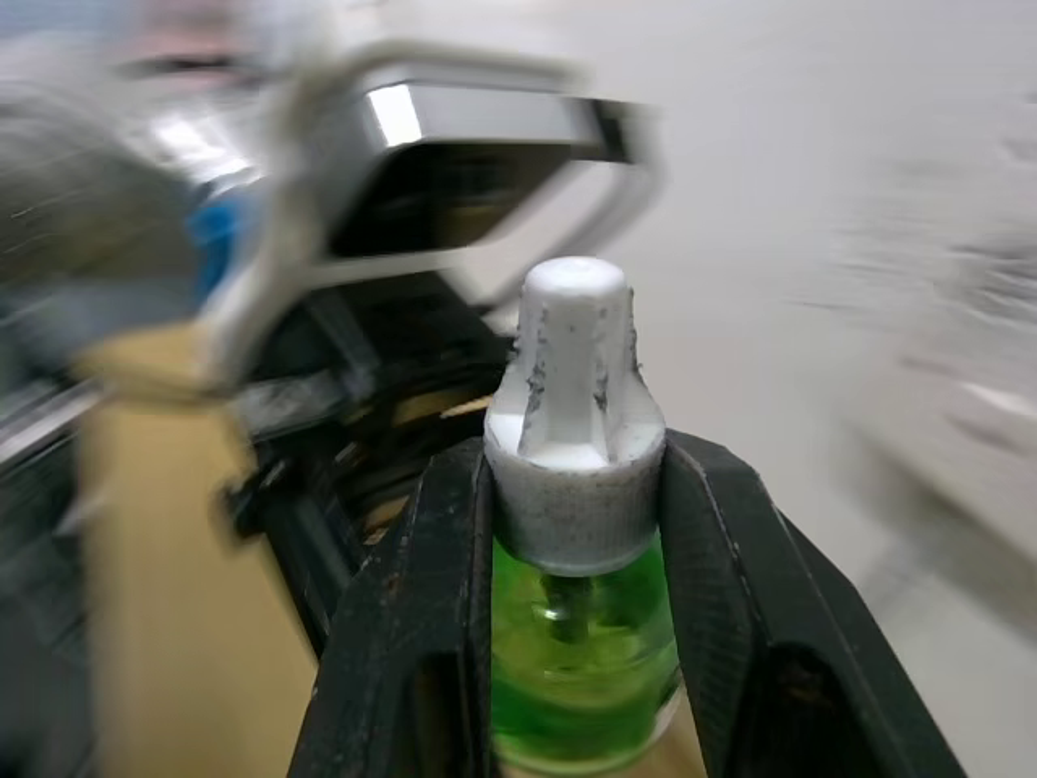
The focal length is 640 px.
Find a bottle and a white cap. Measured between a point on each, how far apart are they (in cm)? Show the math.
Bottle: pixel (585, 684), depth ~ 10.3 cm
White cap: pixel (574, 420), depth ~ 8.4 cm
Gap across the image ~ 4.4 cm
Depth gap = 10.3 - 8.4 = 1.9 cm
Straight-line distance = sqrt(gap across the image**2 + depth gap**2) = sqrt(4.4**2 + 1.9**2) = 4.8 cm
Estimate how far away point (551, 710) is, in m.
0.105
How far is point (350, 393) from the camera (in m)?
0.132
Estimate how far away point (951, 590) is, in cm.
24.3
